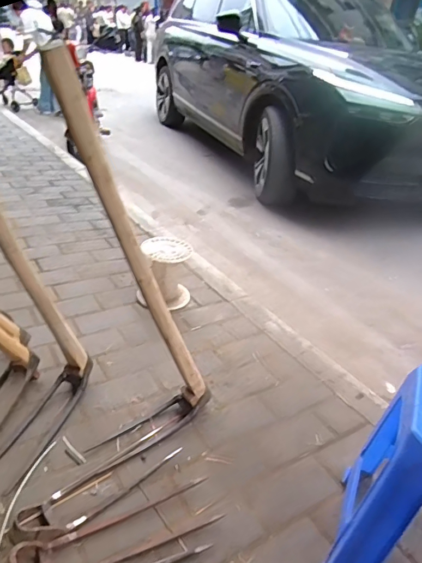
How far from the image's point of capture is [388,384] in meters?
1.760

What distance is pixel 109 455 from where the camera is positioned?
112.1 centimetres

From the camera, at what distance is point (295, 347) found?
166.6 cm

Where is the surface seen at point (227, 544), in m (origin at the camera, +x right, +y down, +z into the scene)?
(0.036, 0.594, 0.951)

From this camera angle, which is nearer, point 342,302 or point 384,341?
point 384,341

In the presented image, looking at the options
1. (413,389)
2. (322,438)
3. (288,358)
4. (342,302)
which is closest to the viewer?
(413,389)

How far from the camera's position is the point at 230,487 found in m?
1.064

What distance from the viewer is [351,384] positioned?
4.856 ft

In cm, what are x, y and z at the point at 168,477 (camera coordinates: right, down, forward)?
(-10.9, 50.6, 108.6)

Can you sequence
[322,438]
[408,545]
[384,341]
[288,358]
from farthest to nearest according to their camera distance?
[384,341] → [288,358] → [322,438] → [408,545]

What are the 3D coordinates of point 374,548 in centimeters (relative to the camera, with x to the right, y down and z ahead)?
(30.3, 49.4, 77.8)

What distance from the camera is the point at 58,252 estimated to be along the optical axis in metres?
2.184

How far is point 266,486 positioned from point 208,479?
149mm

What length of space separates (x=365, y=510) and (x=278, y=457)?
398 mm

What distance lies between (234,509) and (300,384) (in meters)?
0.543

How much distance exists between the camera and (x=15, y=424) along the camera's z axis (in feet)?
3.894

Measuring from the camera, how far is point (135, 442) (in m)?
1.163

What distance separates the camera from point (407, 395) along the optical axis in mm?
824

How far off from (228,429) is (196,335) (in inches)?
18.46

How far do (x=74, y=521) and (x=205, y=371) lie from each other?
648mm

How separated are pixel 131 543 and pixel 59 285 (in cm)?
118.0

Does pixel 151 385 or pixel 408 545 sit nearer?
pixel 408 545
